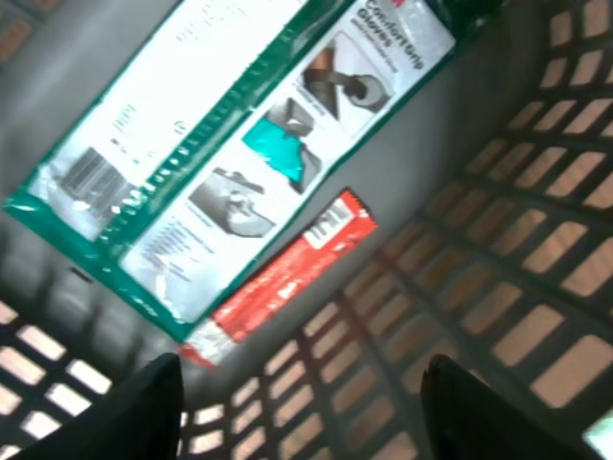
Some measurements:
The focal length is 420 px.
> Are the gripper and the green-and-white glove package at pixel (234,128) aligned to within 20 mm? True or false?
False
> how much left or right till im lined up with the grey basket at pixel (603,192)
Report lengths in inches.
From here, 5.1 in right.
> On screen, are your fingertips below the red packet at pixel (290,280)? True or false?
True.
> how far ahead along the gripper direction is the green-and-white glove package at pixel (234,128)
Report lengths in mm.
Estimated 176 mm.
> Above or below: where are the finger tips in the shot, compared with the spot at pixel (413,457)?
The finger tips appear above the spot at pixel (413,457) in the shot.
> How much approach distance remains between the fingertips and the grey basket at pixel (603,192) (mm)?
The grey basket at pixel (603,192): 94 mm.
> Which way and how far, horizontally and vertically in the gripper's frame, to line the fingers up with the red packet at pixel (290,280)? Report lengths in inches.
Go 0.2 in left and 3.1 in down.
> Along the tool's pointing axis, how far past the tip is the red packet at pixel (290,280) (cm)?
Around 16.1 cm forward.
